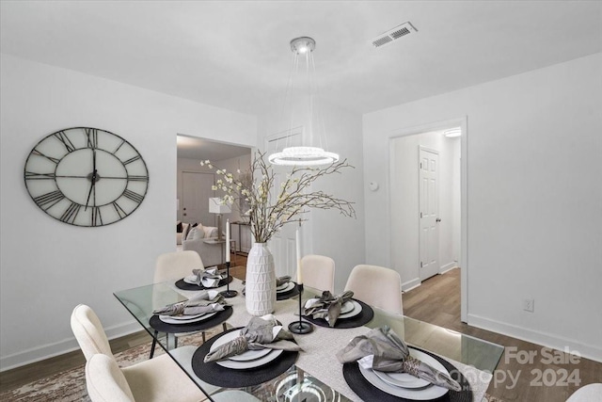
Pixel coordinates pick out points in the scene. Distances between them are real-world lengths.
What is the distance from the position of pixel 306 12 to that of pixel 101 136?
216 cm

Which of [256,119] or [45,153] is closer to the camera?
[45,153]

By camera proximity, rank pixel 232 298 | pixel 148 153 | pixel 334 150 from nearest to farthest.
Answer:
pixel 232 298
pixel 148 153
pixel 334 150

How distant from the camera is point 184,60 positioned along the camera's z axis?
90.7 inches

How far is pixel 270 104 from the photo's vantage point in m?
3.35

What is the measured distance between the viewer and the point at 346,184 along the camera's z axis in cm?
356

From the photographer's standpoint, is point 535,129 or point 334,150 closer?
point 535,129

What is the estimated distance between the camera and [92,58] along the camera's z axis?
89.0 inches

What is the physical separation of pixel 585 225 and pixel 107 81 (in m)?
4.38

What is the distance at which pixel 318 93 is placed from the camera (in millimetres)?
3045

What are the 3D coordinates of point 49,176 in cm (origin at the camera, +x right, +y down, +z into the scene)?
(-211, -21, 236)

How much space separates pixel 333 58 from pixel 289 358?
7.14 ft

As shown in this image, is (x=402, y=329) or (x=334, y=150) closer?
(x=402, y=329)

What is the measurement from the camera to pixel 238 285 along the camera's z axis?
1887 millimetres

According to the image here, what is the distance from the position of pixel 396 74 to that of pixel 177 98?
2303 mm

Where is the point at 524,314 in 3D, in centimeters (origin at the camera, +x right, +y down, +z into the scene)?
(208, 106, 261)

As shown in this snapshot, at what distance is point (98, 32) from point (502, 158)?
3.51 metres

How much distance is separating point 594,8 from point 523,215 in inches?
63.4

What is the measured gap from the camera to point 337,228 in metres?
3.43

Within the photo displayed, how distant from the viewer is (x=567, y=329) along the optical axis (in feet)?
7.82

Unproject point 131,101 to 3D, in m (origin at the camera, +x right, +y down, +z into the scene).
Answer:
(-1.68, -0.99, 2.78)

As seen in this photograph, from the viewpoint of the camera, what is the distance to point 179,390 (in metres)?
1.25

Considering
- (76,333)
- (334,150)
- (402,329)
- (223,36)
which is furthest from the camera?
(334,150)
